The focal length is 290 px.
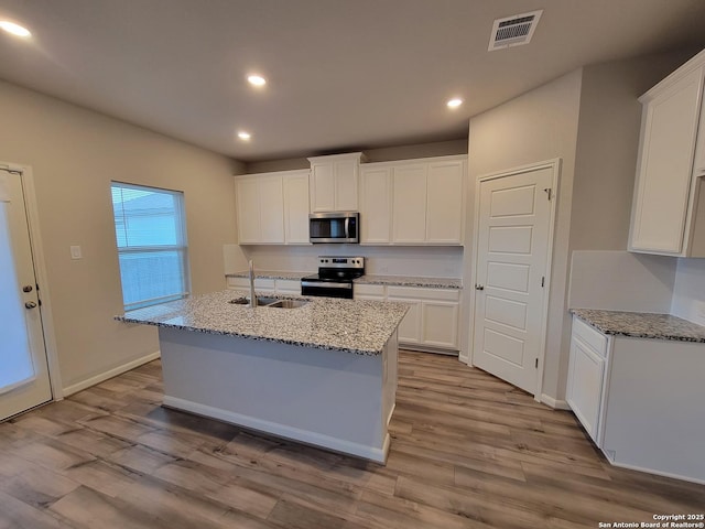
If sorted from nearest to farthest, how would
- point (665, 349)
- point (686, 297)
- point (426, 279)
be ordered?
point (665, 349), point (686, 297), point (426, 279)

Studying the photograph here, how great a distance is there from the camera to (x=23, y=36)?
67.6 inches

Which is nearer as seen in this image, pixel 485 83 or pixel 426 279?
pixel 485 83

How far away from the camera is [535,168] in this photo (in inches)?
95.4

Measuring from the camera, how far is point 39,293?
96.3 inches

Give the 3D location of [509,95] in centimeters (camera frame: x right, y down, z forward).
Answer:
(139, -150, 254)

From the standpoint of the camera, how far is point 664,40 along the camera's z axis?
6.06ft

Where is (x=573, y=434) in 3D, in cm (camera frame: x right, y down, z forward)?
(162, 124, 209)

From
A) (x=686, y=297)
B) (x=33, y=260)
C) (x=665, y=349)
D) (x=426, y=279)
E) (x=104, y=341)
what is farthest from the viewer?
(x=426, y=279)

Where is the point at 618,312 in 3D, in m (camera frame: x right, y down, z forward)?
(2.01, 0.36, 2.16)

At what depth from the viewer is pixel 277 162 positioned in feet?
15.4

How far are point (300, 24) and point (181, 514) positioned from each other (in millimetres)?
2792

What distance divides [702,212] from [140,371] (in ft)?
15.9

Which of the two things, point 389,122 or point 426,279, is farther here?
point 426,279

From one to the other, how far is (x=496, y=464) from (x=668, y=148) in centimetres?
228

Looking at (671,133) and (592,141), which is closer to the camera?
(671,133)

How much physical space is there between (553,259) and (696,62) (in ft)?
4.42

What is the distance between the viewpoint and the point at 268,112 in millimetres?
2854

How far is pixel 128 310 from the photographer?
3.20 metres

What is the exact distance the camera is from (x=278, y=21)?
5.34 feet

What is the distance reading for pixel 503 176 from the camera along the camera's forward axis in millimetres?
2715

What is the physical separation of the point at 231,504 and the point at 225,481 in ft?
0.60

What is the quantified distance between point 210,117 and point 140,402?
281cm
